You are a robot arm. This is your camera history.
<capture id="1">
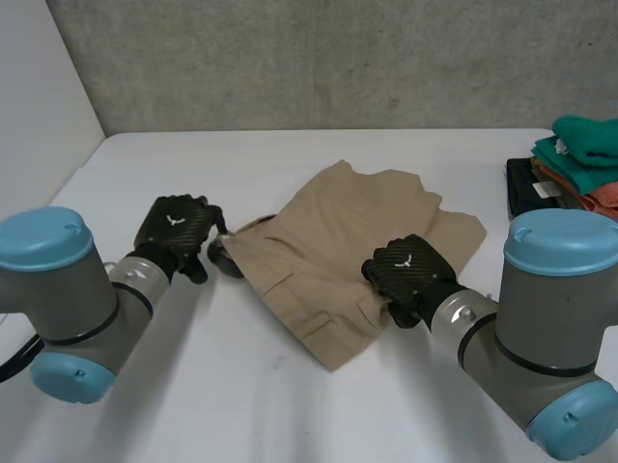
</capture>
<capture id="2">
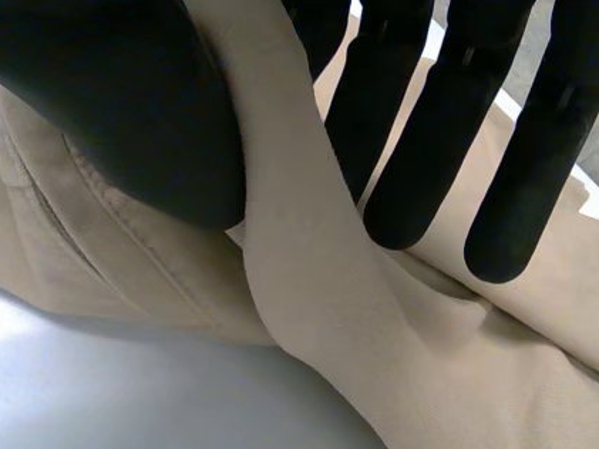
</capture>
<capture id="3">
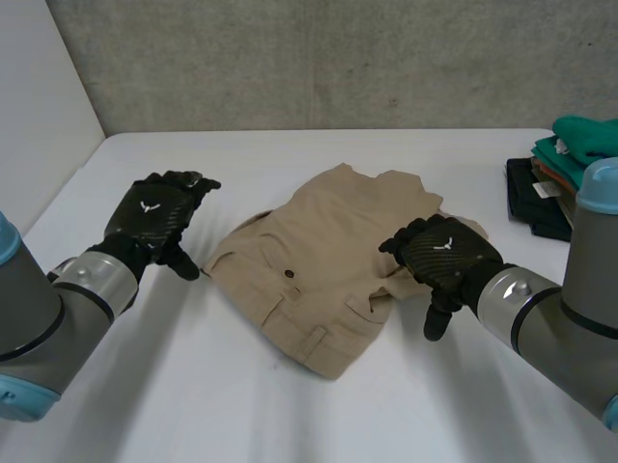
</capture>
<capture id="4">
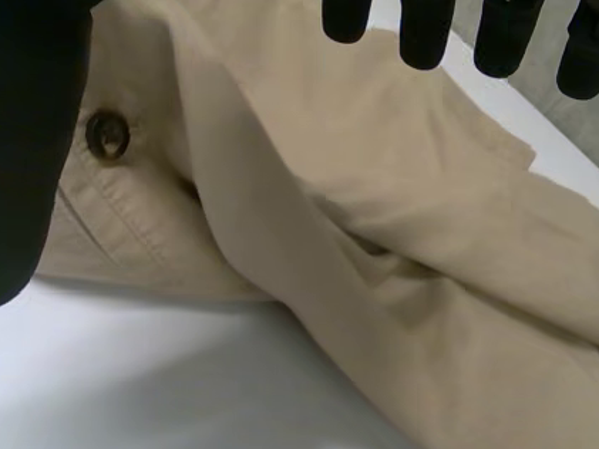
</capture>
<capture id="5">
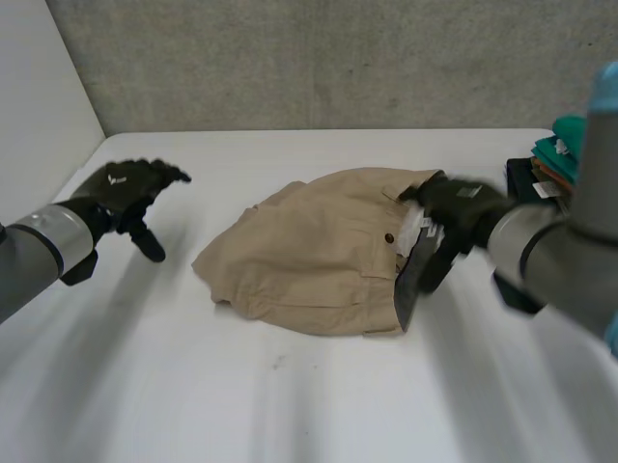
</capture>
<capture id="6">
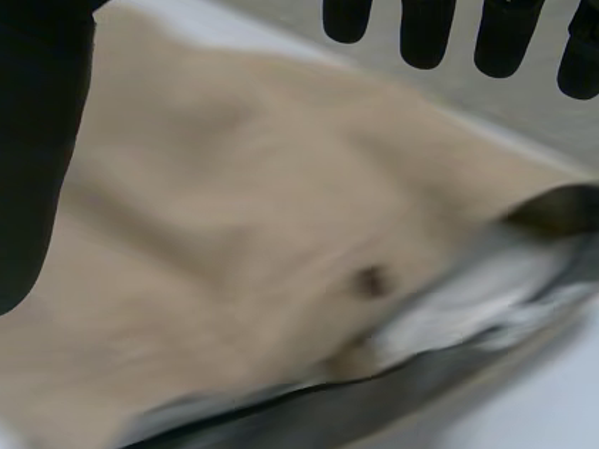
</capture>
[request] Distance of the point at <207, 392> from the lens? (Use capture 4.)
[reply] 206mm
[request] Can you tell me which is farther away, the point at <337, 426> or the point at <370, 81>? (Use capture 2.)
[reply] The point at <337, 426>
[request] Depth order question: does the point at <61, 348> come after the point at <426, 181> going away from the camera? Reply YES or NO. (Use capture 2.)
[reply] YES
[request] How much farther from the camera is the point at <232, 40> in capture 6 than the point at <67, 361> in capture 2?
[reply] 601mm
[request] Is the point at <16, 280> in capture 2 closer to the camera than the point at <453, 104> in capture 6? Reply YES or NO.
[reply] YES
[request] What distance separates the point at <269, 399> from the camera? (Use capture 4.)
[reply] 216mm
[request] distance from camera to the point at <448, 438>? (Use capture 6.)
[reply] 274mm
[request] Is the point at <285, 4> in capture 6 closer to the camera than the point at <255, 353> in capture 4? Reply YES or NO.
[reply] NO
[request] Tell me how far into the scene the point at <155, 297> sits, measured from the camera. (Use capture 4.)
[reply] 226mm
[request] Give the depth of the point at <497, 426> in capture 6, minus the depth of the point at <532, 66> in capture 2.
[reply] -405mm
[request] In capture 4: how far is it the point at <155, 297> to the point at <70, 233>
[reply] 41mm
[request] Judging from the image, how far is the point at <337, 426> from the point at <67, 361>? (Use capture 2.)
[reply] 87mm
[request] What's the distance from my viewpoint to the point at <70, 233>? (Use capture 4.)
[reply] 208mm
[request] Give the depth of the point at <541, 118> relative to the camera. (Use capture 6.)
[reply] 668mm
